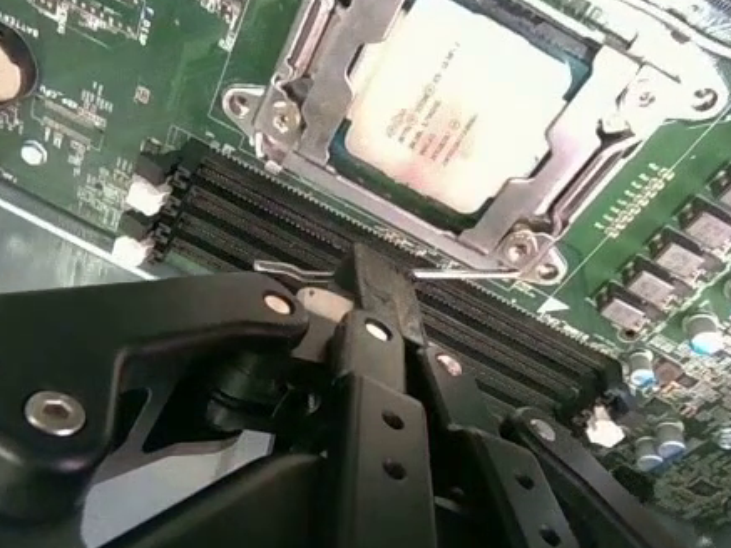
Which of the two, the spot at pixel column 629, row 86 or the spot at pixel column 20, row 500, is further from the camera? Answer in JSON.
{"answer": "spot at pixel column 629, row 86"}

Which sits further from the lens, the spot at pixel column 101, row 343 or the spot at pixel column 116, row 264? Answer in JSON.
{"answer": "spot at pixel column 116, row 264"}

Is the spot at pixel column 141, row 368 set back farther from the camera than the spot at pixel column 690, row 410? Answer in JSON.
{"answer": false}

